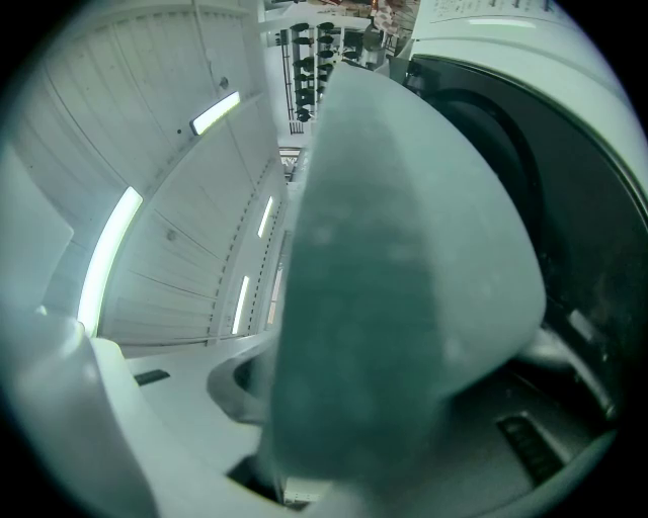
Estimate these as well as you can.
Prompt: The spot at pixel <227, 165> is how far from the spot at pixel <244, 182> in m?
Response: Roughly 0.65 m in a straight line.

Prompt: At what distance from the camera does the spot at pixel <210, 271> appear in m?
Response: Depth: 2.23 m.

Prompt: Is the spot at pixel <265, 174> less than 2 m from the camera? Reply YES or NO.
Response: NO.

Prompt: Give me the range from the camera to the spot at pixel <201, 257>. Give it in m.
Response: Roughly 2.02 m.

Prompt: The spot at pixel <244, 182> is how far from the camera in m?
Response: Its depth is about 2.84 m.

